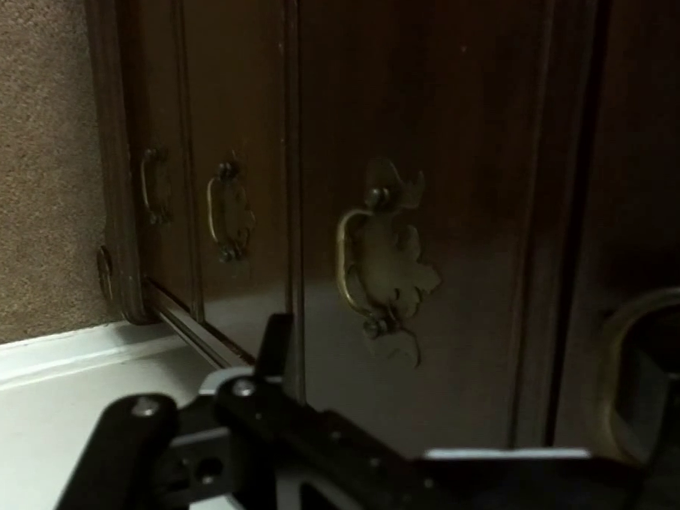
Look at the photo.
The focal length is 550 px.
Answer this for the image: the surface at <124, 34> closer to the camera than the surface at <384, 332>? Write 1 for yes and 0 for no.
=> 0
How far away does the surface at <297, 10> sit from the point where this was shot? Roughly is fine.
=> ~0.29m
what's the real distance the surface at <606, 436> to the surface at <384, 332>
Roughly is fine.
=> ~0.11m
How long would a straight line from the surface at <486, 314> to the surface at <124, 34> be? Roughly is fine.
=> ~0.51m
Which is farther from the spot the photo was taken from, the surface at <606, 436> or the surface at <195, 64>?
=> the surface at <195, 64>
